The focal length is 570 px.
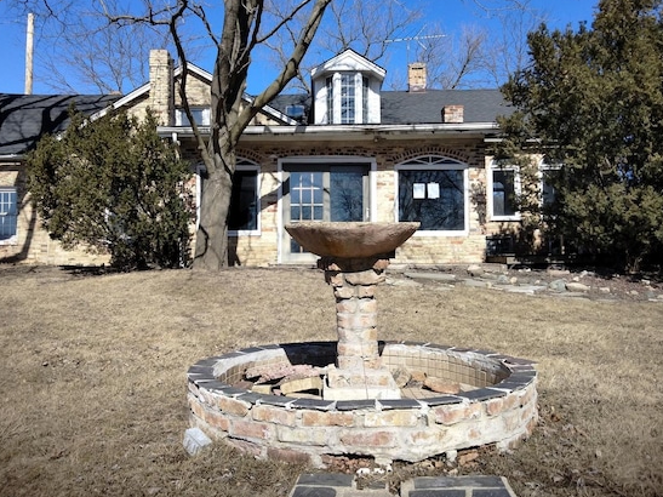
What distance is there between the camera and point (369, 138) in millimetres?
13336

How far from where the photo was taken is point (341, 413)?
119 inches

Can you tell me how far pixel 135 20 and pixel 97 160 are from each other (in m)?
2.66

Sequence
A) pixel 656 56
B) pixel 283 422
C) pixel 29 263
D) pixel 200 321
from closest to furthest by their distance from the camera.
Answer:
pixel 283 422 < pixel 200 321 < pixel 656 56 < pixel 29 263

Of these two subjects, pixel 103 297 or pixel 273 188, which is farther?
pixel 273 188

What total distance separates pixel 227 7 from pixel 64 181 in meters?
4.39

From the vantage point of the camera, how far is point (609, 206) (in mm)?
10191

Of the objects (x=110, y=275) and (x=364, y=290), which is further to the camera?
(x=110, y=275)

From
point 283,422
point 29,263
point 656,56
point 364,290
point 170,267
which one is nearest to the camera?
point 283,422

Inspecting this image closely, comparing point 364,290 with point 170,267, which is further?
point 170,267

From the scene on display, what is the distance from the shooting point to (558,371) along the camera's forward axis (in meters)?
5.17

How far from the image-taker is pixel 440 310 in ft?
26.8

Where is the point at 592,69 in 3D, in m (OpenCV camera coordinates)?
(4.87, -3.34, 10.68)

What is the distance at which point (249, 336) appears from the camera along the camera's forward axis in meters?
6.75

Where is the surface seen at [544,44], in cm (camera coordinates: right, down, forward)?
(422, -404, 1126)

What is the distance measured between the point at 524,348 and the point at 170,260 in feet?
25.3

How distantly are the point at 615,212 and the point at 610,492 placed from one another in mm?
8348

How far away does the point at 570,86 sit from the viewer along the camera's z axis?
10.5 meters

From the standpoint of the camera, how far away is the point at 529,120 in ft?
38.6

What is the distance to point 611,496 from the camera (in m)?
2.74

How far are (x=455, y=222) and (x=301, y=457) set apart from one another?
1152 centimetres

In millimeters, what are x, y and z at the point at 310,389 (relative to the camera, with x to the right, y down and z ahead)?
(-153, 1039, 4221)

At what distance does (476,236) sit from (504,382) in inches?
418
